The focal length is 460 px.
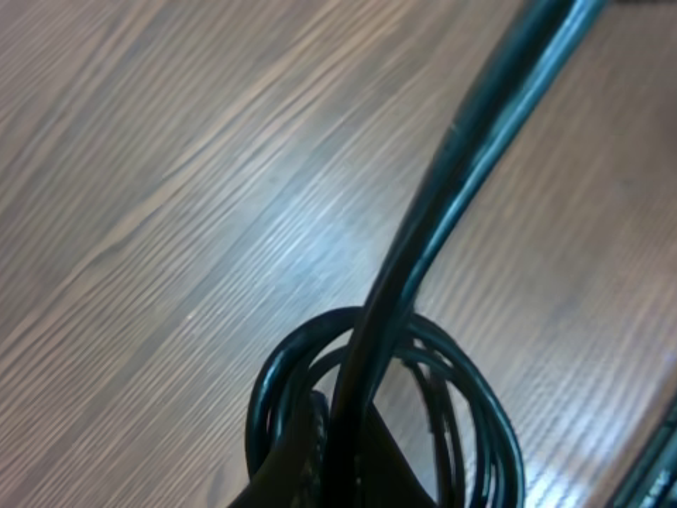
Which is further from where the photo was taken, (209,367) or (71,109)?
(71,109)

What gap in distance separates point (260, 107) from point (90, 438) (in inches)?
9.92

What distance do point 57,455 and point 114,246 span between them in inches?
5.47

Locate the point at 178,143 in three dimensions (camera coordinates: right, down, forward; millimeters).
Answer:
(-116, -80, 333)

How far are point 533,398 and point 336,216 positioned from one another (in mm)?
180

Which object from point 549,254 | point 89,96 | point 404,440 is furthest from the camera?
point 89,96

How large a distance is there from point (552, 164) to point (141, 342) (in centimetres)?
31.3

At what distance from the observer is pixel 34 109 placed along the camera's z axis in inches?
13.32

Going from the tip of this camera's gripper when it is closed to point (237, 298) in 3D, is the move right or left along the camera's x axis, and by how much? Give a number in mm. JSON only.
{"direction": "left", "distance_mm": 68}

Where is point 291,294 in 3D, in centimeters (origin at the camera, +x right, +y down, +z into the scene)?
(-3.2, 2.7, 31.3)

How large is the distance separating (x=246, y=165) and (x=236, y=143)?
0.063 feet

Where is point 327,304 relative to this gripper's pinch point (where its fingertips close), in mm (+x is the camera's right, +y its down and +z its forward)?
(-7, 0, 217)

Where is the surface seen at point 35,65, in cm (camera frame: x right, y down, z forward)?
(-22.8, -14.2, 34.5)

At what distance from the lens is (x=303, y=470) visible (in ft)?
0.21

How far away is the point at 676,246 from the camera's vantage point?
31.9 centimetres

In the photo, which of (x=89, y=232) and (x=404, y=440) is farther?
(x=89, y=232)

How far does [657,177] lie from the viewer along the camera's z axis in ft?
1.08

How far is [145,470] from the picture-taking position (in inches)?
11.47

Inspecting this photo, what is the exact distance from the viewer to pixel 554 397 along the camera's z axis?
0.30m

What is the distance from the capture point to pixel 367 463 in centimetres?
6.4

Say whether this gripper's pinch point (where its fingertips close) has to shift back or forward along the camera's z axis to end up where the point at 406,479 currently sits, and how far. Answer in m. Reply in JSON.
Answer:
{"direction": "back", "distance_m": 0.034}

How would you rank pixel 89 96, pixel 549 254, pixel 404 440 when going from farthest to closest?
pixel 89 96 > pixel 549 254 > pixel 404 440

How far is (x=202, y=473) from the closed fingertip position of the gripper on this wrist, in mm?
239

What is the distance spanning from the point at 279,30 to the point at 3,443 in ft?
1.13

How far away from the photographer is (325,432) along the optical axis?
0.257 ft

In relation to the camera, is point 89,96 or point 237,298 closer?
point 237,298

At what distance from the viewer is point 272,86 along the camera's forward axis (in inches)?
13.45
